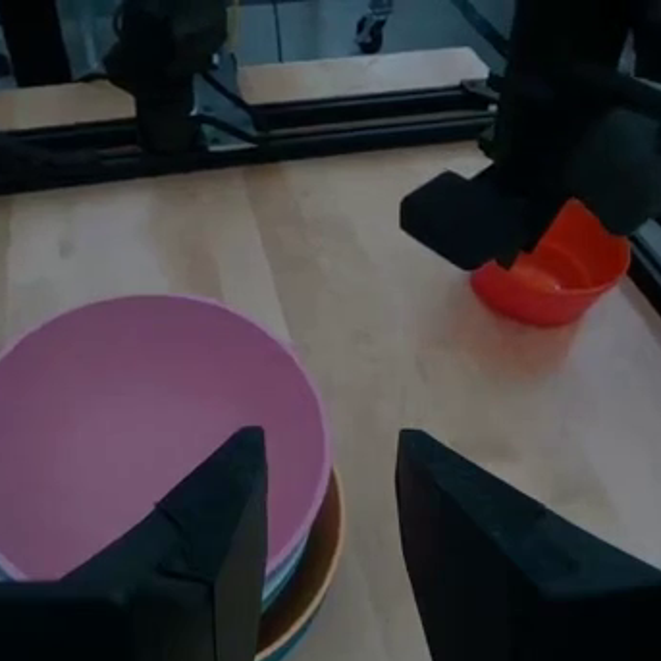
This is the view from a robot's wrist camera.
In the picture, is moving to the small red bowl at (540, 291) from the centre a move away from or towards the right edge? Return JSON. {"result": "towards"}
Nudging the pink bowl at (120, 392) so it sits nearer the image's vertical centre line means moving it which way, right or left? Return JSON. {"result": "right"}
